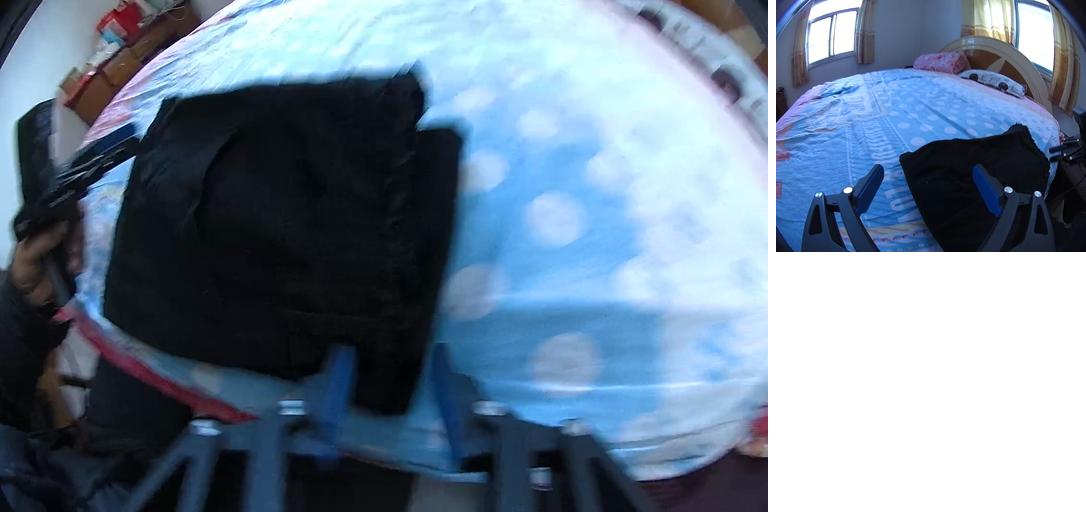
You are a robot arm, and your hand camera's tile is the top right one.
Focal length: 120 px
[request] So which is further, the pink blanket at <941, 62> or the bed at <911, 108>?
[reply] the pink blanket
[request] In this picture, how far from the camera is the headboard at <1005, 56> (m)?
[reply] 0.831 meters
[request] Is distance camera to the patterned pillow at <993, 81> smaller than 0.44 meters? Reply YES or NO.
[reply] NO
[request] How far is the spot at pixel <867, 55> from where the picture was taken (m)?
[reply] 1.472 meters
